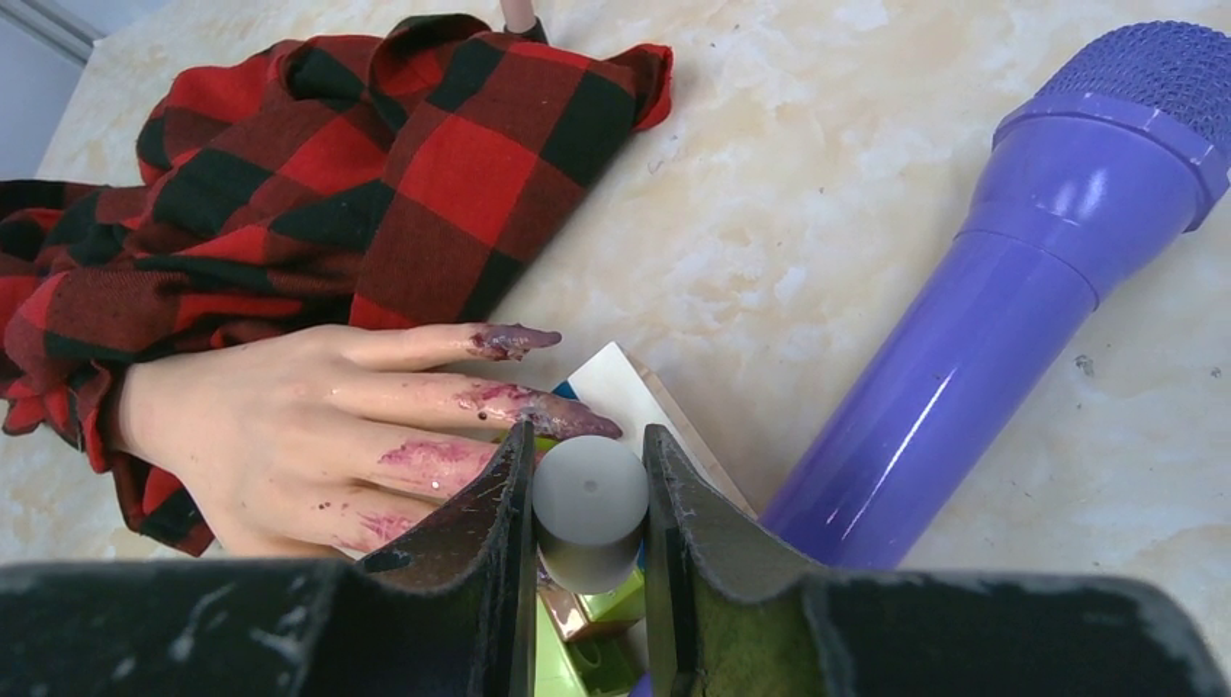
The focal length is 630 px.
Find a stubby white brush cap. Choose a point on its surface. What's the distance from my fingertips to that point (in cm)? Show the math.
Where the fingertips would meet: pixel (599, 439), depth ≈ 14.9 cm
Stubby white brush cap: pixel (591, 482), depth ≈ 12.0 cm
Ahead = object depth - fingertip depth = 12.0 - 14.9 = -2.9 cm
Right of the fingertips ≈ -0.1 cm
Down from the fingertips ≈ 0.4 cm
Total distance = √(ahead² + right² + down²) = √((-2.9)² + (-0.1)² + 0.4²) = 2.9 cm
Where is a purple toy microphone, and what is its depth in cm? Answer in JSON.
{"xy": [1105, 174], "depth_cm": 13.5}
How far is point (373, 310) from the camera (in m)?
0.224
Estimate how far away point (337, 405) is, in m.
0.188
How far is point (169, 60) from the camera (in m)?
0.511
